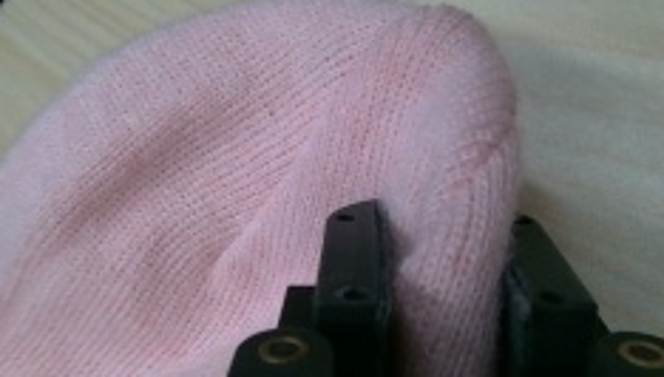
**Question:** which one is more distant pixel 109,324 or pixel 549,293
**Answer:** pixel 109,324

**Question:** So how far away from us is pixel 63,372 in this picture in centimetres? No need to be exact. Digits only.
**Answer:** 13

**Question:** Work out how far pixel 651,29 is from pixel 549,293. [centimetres] No need to be exact. Digits only.
**Answer:** 8

**Question:** Estimate how far from the lens pixel 651,367 is. [centimetres] No need to be exact. Digits only.
**Answer:** 6

**Question:** What is the depth value of pixel 472,341 in centimetres? No need to be exact. Digits only.
**Answer:** 8

